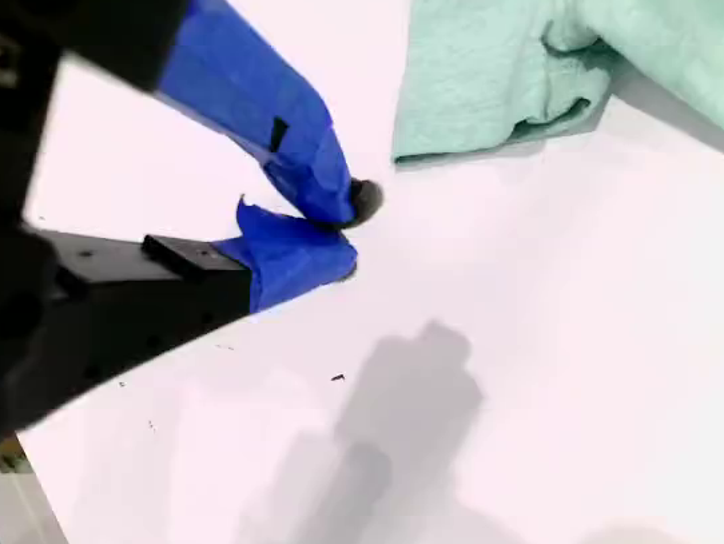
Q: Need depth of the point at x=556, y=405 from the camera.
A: 15.6 centimetres
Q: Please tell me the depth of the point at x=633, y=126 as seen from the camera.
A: 17.1 centimetres
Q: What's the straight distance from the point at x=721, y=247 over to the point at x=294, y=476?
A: 15.1 centimetres
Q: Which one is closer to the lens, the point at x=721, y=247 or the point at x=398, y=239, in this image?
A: the point at x=721, y=247
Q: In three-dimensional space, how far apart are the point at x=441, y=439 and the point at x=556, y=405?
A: 3.7 centimetres
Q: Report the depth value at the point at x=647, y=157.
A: 16.5 centimetres
